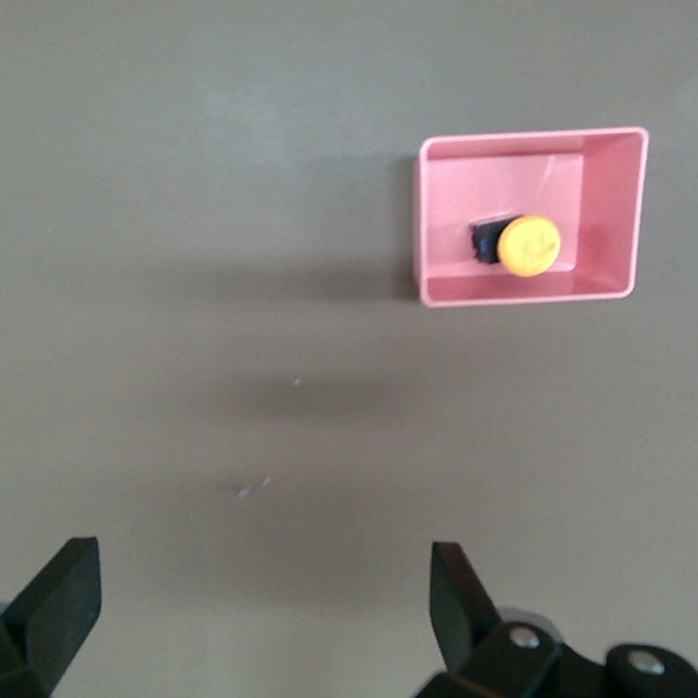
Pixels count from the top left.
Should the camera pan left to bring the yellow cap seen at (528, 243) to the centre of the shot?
no
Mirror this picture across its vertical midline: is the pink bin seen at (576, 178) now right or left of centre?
left
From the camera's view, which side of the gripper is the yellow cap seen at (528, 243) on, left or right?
right
